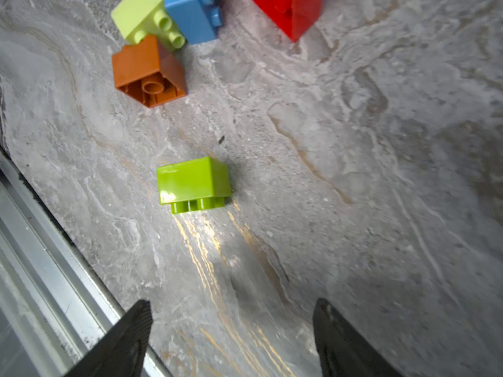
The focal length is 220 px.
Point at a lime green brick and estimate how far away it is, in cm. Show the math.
Location: (140, 18)
Edge pixels: (125, 38), (167, 14)
Size in pixels = √((167 − 125)² + (38 − 14)²) = 48 px
Real size ≈ 2.8 cm
Depth = focal length × real size / size in pixels = 220 × 2.8 / 48 = 12.8 cm
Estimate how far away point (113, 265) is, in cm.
16.0
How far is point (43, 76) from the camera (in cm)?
18.7
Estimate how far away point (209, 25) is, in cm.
13.1
